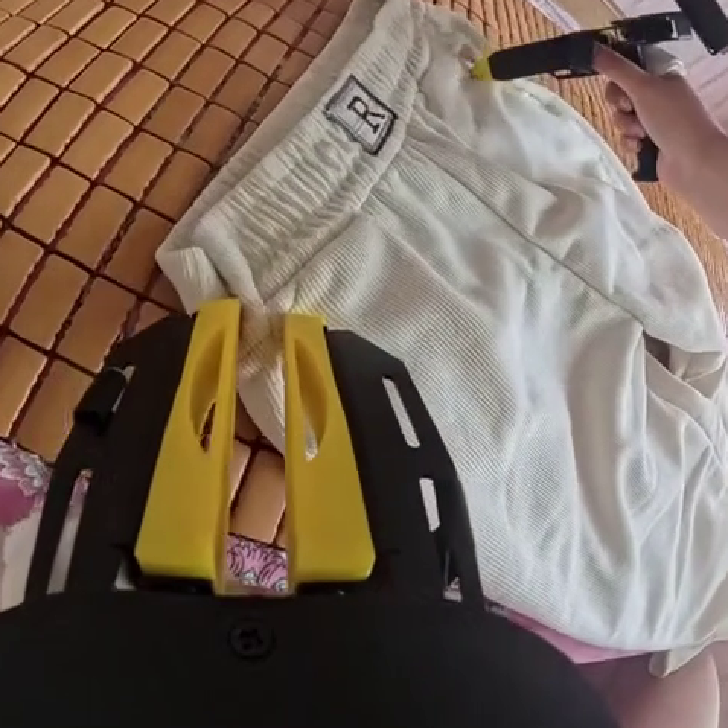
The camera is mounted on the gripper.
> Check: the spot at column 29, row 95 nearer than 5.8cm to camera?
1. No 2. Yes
1
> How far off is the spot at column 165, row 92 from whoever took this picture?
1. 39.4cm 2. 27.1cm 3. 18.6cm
3
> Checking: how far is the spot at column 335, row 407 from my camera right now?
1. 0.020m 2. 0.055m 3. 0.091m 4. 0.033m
3
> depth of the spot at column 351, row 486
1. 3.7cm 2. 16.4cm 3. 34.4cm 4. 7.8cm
4
